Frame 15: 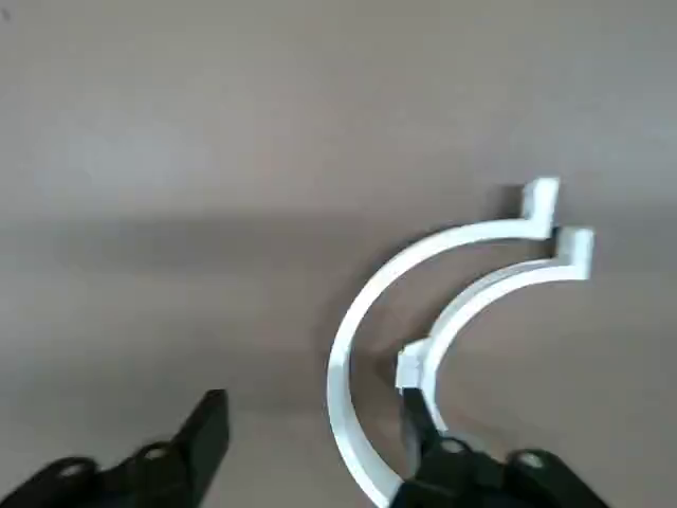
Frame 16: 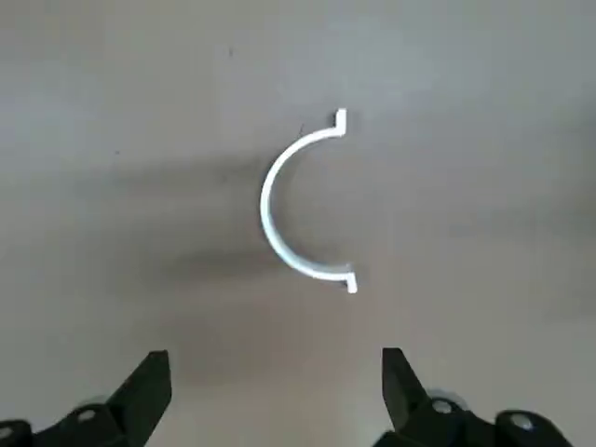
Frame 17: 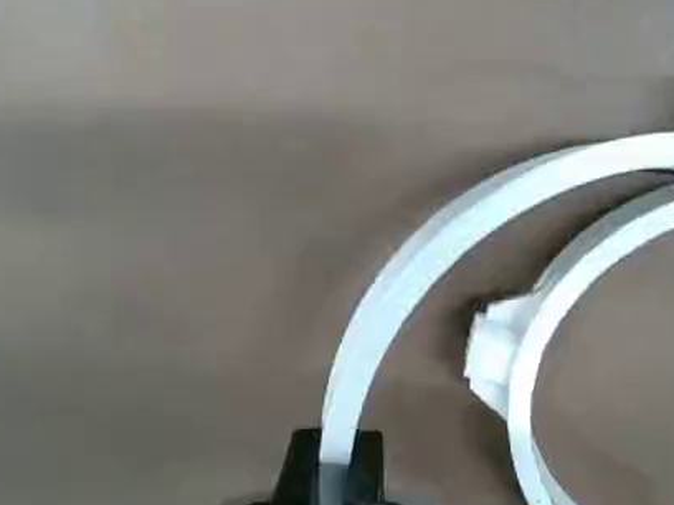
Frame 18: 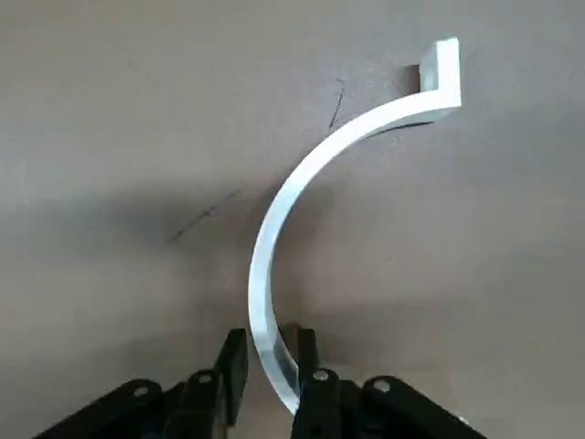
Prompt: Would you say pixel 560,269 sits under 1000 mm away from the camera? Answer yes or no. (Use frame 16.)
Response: Yes.

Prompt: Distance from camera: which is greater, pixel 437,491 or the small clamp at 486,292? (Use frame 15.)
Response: The small clamp at 486,292.

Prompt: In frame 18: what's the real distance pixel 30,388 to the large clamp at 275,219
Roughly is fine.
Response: 143 mm.

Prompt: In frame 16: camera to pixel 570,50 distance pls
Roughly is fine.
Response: 345 mm.

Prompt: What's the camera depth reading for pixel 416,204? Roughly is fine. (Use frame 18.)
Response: 151 mm.

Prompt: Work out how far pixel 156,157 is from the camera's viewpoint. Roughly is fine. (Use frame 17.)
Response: 174 mm.

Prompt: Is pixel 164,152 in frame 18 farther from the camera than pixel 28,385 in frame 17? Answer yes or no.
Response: No.

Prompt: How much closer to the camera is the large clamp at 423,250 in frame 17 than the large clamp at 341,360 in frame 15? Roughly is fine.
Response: 58 mm.

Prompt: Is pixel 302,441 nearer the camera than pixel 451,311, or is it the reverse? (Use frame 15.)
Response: Pixel 451,311.

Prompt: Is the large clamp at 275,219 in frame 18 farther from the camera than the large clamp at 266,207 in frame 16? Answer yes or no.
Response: No.

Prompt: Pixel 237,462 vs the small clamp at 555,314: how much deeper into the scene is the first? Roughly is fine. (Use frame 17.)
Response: 43 mm.

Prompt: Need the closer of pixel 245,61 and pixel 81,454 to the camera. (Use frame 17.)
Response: Pixel 245,61.

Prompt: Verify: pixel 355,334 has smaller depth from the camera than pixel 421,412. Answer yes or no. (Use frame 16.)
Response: No.

